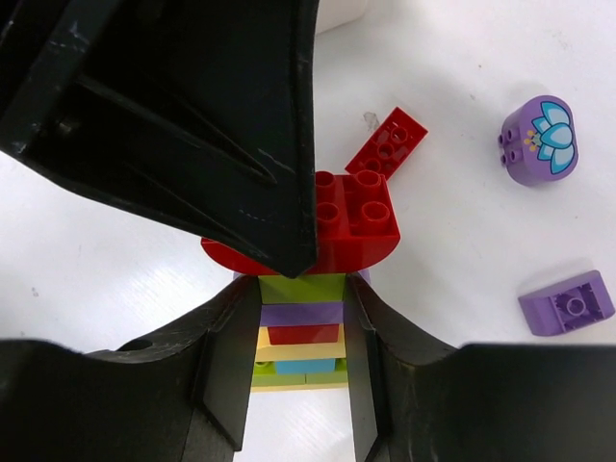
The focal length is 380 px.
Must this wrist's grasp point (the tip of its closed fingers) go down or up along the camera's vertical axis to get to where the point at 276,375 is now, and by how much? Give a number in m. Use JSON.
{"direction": "down", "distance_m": 0.053}

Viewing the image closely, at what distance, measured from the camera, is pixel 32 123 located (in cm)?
6.6

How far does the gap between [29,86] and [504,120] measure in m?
0.319

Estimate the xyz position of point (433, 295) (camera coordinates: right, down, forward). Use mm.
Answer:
(96, 55, 309)

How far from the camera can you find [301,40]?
7.2 cm

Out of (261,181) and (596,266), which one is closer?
(261,181)

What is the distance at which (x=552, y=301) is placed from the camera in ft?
0.915

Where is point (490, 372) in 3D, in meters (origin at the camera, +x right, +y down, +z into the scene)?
(0.015, 0.012, 0.032)

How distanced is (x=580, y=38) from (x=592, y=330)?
9.22 inches

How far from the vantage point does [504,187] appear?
1.000 feet

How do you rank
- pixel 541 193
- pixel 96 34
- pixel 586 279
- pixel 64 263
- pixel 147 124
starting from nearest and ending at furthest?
pixel 96 34, pixel 147 124, pixel 586 279, pixel 541 193, pixel 64 263

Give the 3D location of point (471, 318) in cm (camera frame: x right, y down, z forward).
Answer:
(12.6, 7.3, 30.6)

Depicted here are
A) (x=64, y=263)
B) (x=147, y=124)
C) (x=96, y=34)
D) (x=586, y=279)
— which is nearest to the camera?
(x=96, y=34)

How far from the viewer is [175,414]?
0.061 metres

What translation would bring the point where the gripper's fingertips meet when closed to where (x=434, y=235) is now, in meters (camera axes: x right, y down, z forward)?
(0.103, -0.013, 0.160)

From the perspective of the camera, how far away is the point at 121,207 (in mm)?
83

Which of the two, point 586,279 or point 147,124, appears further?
point 586,279

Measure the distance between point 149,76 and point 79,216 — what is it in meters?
0.319

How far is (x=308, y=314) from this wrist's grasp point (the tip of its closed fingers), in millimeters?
18

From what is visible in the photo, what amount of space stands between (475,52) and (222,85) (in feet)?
0.980

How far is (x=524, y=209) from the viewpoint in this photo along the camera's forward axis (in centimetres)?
30.3

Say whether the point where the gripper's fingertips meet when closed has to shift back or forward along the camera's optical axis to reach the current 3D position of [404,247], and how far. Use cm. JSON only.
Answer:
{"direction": "forward", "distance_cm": 16.2}

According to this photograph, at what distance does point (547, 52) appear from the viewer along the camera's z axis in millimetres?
303

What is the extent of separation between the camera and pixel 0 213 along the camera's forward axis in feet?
1.125

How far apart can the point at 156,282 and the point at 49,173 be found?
0.916ft

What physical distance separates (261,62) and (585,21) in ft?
1.138

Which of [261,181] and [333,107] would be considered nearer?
[261,181]
